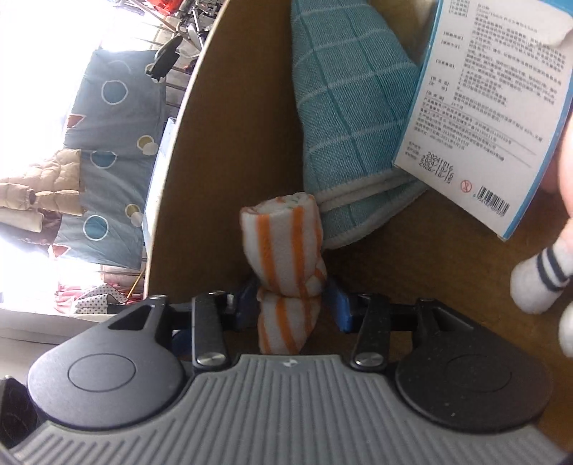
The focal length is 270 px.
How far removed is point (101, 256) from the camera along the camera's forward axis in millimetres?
1825

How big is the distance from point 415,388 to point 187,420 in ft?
0.157

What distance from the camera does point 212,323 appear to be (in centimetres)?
7.4

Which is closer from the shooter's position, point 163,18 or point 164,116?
point 163,18

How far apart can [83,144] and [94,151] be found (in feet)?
0.394

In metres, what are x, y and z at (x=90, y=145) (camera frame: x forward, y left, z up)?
(1.619, 1.609, 0.611)

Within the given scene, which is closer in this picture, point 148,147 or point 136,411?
point 136,411

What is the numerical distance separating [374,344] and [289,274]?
6.4 centimetres

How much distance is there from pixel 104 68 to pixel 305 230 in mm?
2449

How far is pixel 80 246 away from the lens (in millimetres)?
1680

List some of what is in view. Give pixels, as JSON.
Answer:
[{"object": "folded teal checked cloth", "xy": [344, 118]}]

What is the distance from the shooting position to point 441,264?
0.141 metres

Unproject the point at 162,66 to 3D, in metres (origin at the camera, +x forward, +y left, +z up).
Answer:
(1.533, 0.943, 1.124)

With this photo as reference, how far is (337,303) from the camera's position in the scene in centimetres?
10.5

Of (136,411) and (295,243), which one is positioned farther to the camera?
(295,243)

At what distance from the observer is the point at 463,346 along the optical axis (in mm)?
55

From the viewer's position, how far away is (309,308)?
0.130m

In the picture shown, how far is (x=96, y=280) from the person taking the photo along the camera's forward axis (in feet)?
6.560
